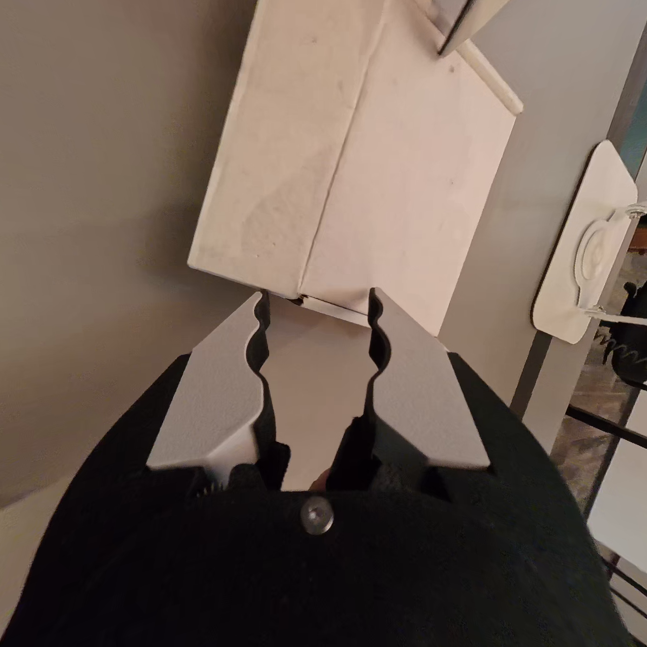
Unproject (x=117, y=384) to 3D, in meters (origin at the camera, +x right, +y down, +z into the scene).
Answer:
(-0.113, 0.034, 0.155)

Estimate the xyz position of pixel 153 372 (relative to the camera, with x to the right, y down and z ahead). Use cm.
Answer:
(-9.8, 2.8, 16.2)

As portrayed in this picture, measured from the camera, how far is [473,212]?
0.578 ft

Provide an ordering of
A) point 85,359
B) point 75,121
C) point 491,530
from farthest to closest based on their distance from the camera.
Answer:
point 85,359, point 75,121, point 491,530

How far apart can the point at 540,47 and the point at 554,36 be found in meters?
0.021

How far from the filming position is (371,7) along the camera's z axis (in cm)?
12.2

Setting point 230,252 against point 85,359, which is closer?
point 230,252

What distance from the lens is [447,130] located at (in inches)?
6.00

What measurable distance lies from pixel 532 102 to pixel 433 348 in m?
0.306

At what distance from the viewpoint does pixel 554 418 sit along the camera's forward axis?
459 millimetres

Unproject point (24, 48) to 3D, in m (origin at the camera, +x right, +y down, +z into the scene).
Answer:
(-0.120, -0.110, 0.110)

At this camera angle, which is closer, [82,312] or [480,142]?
[82,312]

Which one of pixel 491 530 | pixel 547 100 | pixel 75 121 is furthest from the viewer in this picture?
pixel 547 100

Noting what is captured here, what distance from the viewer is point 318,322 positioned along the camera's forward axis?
0.678ft

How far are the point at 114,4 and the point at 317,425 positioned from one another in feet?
0.853

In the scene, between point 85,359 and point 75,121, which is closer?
point 75,121

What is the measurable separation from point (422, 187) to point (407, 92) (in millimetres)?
44

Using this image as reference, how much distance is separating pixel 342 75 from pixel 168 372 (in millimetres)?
141

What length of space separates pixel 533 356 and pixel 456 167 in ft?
1.049

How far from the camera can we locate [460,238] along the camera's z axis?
6.95 inches

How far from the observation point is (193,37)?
0.439 feet

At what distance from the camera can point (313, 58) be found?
11.8 centimetres

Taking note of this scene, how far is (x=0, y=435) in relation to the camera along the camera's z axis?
0.446 feet
